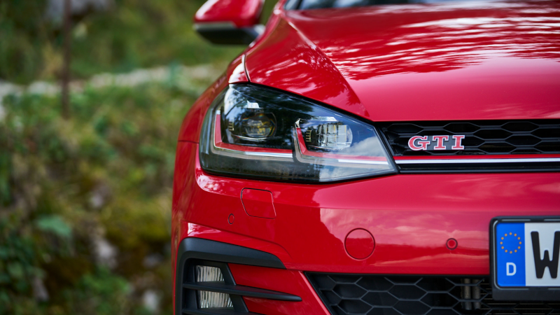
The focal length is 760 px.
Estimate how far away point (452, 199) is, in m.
1.307
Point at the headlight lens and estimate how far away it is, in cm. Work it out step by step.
Position in the image: (287, 139)
Endpoints: (203, 125), (390, 159)
Span in the image = √((390 − 203)² + (159 − 125)²) = 190 px
True span ≈ 35.7 cm
Depth = focal length × true span / span in the image = 760 × 35.7 / 190 = 142.8 cm
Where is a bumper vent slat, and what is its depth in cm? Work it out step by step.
Position in the image: (241, 290)
Endpoints: (184, 283), (300, 299)
Span in the image = √((300 − 184)² + (299 − 283)²) = 117 px
True span ≈ 21.7 cm
Depth = focal length × true span / span in the image = 760 × 21.7 / 117 = 141.0 cm
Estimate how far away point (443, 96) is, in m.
1.368
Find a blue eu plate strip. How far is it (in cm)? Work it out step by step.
Position in the image: (510, 254)
Endpoints: (509, 222), (511, 285)
Span in the image = √((511 − 509)² + (285 − 222)²) = 63 px
True span ≈ 10.7 cm
Depth = focal length × true span / span in the image = 760 × 10.7 / 63 = 129.1 cm
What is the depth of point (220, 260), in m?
1.425
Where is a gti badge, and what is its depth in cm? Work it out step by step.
Position in the image: (436, 143)
Endpoints: (408, 143), (462, 141)
Span in the image = √((462 − 408)² + (143 − 141)²) = 54 px
True span ≈ 9.7 cm
Depth = focal length × true span / span in the image = 760 × 9.7 / 54 = 136.5 cm
